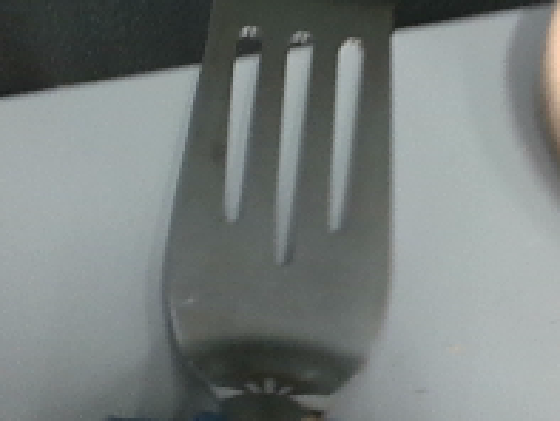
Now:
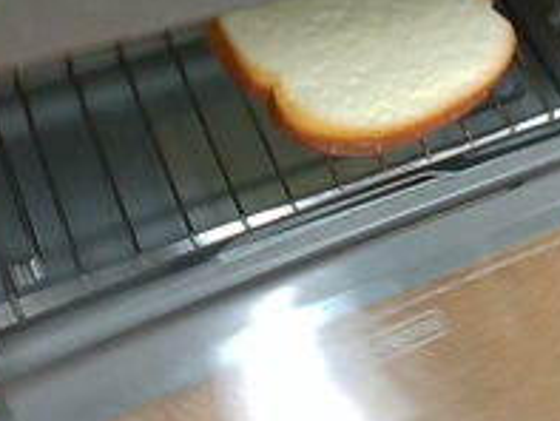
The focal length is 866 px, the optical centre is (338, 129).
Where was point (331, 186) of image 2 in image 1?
out of view
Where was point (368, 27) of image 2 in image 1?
out of view
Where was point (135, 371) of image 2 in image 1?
out of view
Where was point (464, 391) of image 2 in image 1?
out of view
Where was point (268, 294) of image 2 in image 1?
out of view
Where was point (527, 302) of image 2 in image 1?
out of view
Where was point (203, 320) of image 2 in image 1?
out of view
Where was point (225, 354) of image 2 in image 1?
out of view
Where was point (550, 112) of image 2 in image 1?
out of view
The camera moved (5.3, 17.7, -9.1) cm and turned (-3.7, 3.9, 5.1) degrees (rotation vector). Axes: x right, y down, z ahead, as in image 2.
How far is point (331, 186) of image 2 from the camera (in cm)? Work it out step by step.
Match in image 1: out of view, so can't triangulate
Depth by eye ~ 30.7 cm
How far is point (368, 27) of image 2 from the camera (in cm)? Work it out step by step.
Match in image 1: out of view, so can't triangulate
Depth by eye ~ 31.0 cm
